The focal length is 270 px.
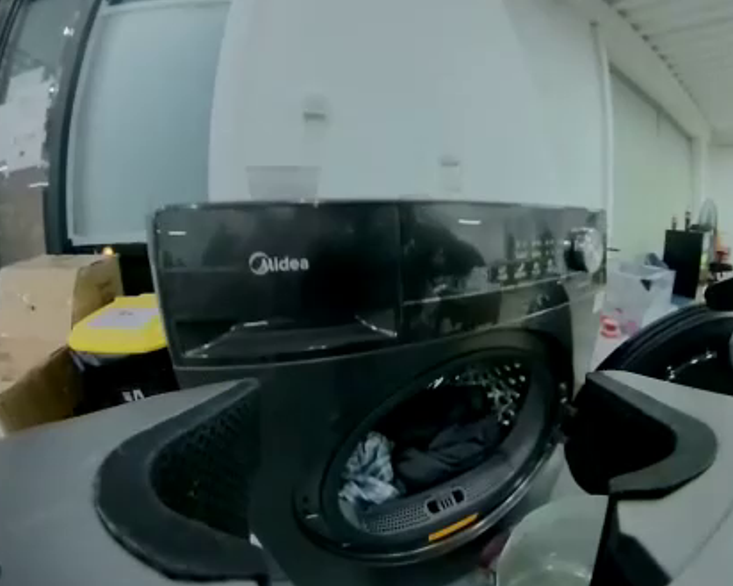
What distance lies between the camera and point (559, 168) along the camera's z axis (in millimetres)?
1196

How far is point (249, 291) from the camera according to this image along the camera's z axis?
0.214 meters

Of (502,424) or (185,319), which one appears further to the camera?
(502,424)

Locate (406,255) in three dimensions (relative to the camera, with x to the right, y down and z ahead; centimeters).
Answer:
(3.4, -3.2, 23.0)

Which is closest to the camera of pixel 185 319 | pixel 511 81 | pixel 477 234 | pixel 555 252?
pixel 185 319

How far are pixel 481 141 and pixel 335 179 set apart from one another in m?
0.702

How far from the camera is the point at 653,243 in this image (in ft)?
6.420

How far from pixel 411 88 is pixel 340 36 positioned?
358 millimetres

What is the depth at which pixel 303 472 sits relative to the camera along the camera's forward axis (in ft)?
0.900

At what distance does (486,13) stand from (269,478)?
1809mm

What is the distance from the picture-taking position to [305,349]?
0.762 feet

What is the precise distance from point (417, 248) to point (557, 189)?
5.103ft

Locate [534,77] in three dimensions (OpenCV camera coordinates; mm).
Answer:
(877, -1167, 988)

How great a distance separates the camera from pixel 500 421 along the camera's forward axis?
0.549 meters

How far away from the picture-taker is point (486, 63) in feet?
3.008

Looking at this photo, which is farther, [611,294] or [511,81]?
[611,294]

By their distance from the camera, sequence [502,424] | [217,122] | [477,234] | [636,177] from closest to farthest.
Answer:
[477,234] < [502,424] < [217,122] < [636,177]

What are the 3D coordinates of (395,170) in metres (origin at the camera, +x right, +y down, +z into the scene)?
(0.106, -0.489, 0.998)

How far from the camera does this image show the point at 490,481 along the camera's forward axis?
1.460 feet

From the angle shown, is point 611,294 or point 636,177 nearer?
point 611,294

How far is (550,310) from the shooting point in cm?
29.6

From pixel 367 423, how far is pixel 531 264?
0.821 feet

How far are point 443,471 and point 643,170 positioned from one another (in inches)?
126.74
